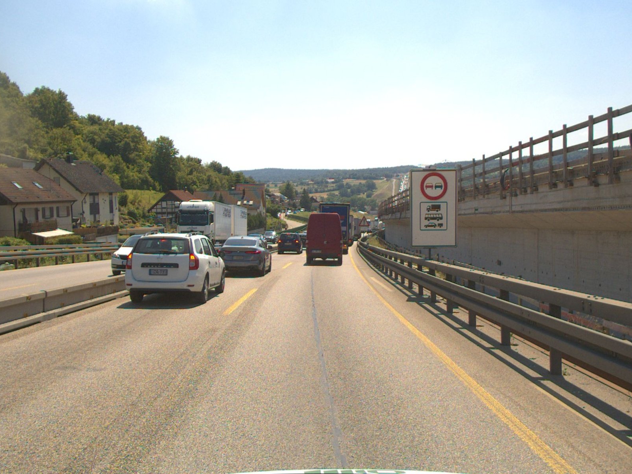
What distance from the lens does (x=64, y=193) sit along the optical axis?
80166 millimetres

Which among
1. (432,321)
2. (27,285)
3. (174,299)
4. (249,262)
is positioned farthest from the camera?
(249,262)

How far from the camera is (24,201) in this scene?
70.5m

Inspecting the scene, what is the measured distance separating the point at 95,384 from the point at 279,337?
3.58m

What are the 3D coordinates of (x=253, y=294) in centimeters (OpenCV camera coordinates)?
(-163, 144, 1669)

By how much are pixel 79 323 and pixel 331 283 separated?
10.6 meters

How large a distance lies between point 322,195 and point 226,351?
149ft

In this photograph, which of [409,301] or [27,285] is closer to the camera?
[409,301]

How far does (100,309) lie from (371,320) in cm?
569

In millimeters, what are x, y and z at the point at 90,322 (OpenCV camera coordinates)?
(-4011, 1443, 11392)

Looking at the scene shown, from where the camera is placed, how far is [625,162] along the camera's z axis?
1490 cm

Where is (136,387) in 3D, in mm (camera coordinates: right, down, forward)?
(-1856, 1489, 6632)

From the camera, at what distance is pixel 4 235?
6928cm

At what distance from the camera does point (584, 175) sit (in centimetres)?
1710

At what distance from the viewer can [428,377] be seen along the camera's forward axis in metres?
7.06

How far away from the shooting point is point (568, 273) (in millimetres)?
20826

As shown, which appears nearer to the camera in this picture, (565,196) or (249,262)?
(565,196)

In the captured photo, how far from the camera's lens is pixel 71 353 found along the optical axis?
27.4 ft

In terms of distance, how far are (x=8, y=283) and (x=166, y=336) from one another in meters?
11.9

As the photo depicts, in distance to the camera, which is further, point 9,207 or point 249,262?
point 9,207

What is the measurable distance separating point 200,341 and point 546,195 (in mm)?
13931

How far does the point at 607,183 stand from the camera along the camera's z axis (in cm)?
1573

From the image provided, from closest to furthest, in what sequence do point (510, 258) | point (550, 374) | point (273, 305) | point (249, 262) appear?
point (550, 374) → point (273, 305) → point (249, 262) → point (510, 258)
